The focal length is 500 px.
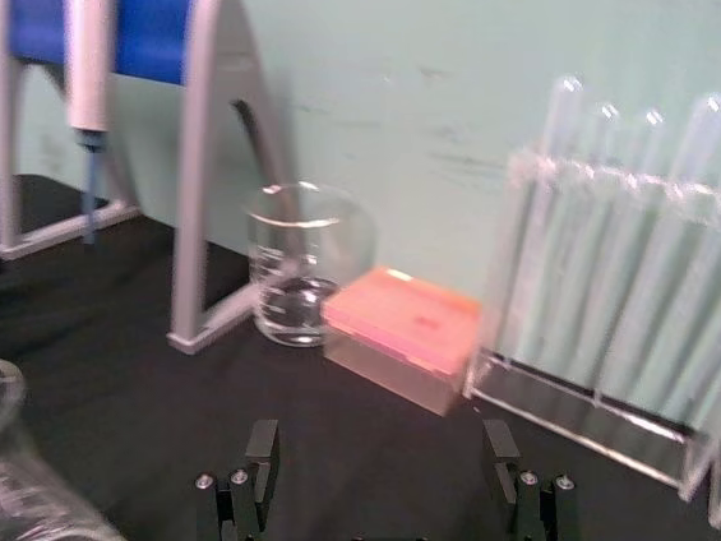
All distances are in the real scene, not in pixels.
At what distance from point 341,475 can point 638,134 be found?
282 millimetres

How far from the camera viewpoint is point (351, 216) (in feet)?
1.27

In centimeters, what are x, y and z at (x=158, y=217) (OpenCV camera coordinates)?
(-25.9, -6.8, 64.4)

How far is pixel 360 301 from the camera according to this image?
402mm

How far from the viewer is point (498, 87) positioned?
350 mm

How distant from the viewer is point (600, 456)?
33.8cm

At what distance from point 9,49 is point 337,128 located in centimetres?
33.1

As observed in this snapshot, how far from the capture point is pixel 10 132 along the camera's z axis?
0.50 m

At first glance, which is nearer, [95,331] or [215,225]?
[95,331]

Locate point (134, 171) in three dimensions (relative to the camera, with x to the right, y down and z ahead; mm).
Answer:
(-288, -126, 636)

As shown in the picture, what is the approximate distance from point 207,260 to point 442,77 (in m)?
0.33

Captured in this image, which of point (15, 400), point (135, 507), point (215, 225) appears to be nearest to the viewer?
point (15, 400)

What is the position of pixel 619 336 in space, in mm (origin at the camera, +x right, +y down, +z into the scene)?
(188, 48, 364)

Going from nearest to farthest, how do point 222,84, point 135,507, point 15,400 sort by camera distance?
point 15,400 < point 135,507 < point 222,84

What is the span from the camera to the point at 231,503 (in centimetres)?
13.5

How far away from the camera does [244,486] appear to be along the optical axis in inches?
5.33

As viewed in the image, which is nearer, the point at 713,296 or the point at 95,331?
the point at 713,296

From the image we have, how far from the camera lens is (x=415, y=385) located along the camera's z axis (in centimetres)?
37.0

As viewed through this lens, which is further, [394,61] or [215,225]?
[215,225]

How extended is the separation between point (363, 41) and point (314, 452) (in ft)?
1.01

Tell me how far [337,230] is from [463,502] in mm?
205

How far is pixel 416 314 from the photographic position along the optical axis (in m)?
0.39

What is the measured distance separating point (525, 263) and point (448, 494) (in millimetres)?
175
